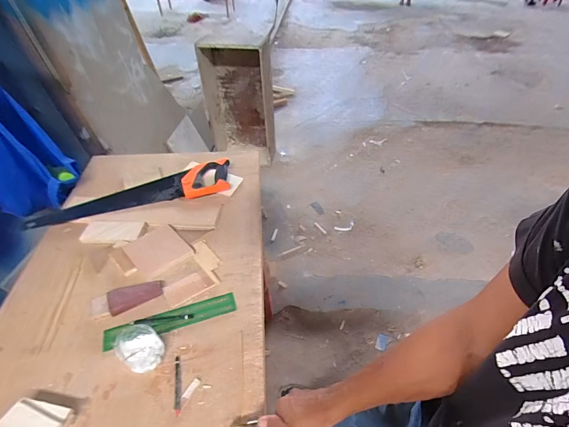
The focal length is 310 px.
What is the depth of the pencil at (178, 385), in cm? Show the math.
Edges: (178, 355), (177, 415)
Real size across the line of sight ≈ 10.5 cm
Size in the image = √((178 - 177)² + (415 - 355)²) = 60 px
Distance = focal length · real size / size in the image = 310 · 10.5 / 60 = 54.2 cm
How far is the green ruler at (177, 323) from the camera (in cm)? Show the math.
Edges: (102, 341), (234, 301)
Real size across the line of sight ≈ 28.2 cm
Size in the image = √((234 - 102)² + (341 - 301)²) = 138 px
Distance = focal length · real size / size in the image = 310 · 28.2 / 138 = 63.3 cm
